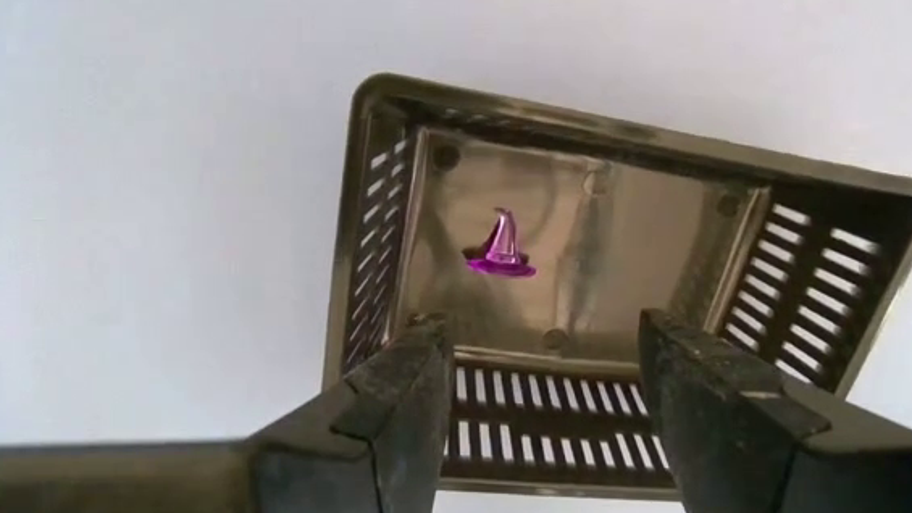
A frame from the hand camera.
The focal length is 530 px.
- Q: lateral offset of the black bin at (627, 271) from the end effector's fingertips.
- right: 3.6 cm
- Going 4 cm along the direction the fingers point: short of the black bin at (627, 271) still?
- yep
